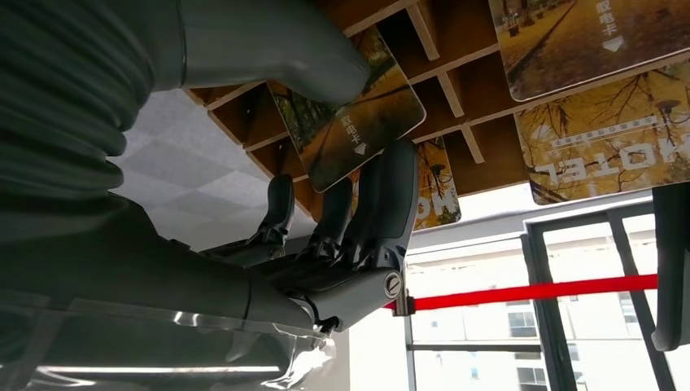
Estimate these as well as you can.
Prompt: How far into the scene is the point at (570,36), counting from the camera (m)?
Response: The z-distance from the camera to the point at (570,36) is 0.091 metres.

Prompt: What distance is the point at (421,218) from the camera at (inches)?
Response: The estimated depth of the point at (421,218) from the camera is 5.9 inches.

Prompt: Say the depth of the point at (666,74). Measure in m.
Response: In camera coordinates, the point at (666,74) has a depth of 0.112 metres.

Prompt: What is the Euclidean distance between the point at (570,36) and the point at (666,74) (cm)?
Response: The point at (570,36) and the point at (666,74) sit about 4.8 centimetres from each other.

